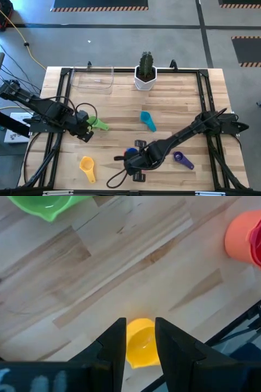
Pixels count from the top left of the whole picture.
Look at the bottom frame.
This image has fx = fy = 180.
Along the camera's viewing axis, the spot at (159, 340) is 95 millimetres out.
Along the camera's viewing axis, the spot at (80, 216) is 211 millimetres out.
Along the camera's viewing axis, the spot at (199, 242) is 280 millimetres out.
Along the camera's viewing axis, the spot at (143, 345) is 293 millimetres out.
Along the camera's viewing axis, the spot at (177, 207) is 250 millimetres out.
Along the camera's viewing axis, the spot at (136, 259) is 254 millimetres out.
